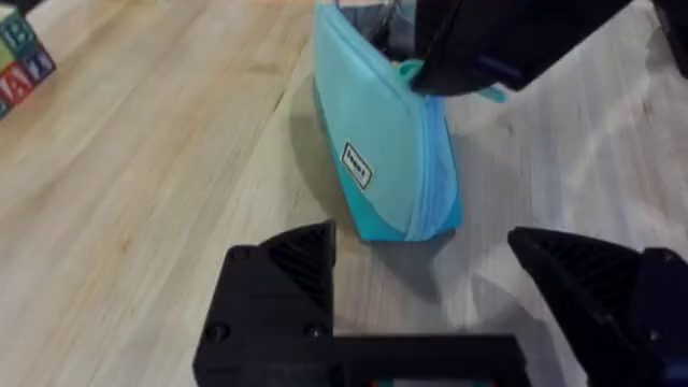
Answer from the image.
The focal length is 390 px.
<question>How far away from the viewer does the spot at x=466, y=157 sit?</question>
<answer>331 mm</answer>
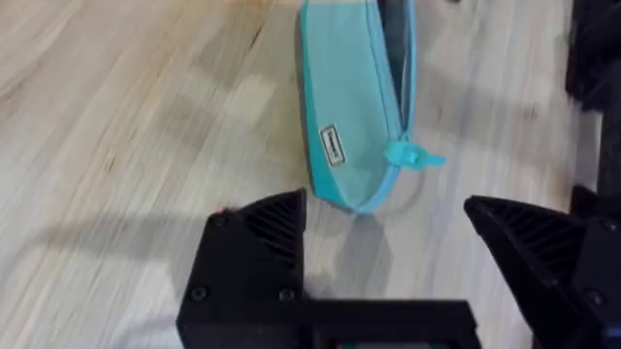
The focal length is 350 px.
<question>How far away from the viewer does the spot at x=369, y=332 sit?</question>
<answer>98 mm</answer>
